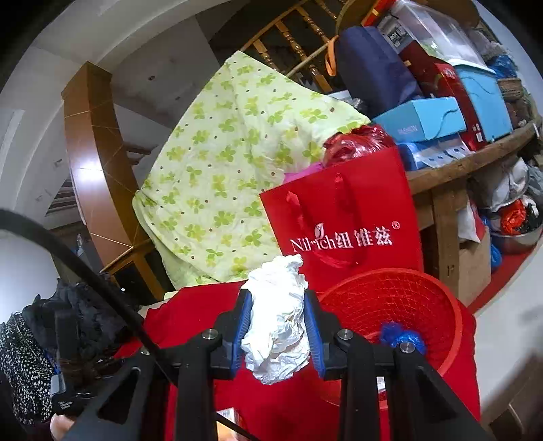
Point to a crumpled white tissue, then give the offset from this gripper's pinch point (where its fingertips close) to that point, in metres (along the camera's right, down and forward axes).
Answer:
(276, 317), offset (0.000, 0.003, -0.029)

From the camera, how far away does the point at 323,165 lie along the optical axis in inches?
20.68

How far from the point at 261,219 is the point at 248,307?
1102 mm

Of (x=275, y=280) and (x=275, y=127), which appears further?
(x=275, y=127)

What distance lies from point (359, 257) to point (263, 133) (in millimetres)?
725

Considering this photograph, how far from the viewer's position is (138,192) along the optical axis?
4.111ft

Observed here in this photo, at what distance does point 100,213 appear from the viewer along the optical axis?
105.0cm

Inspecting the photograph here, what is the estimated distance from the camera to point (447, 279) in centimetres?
49.4

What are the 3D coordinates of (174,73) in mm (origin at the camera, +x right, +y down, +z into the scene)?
(-1442, -2390, 2019)

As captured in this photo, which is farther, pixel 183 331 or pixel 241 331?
pixel 183 331

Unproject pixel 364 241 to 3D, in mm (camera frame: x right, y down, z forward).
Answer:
(179, 5, 390)

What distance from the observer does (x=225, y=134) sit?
3.760ft

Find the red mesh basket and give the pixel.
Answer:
[437,305]

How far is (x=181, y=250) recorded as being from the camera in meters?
1.161

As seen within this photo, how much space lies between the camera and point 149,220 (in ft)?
3.923

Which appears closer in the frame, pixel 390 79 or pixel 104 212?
pixel 390 79

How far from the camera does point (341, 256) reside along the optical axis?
44.7 centimetres

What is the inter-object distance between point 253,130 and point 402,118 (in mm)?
710
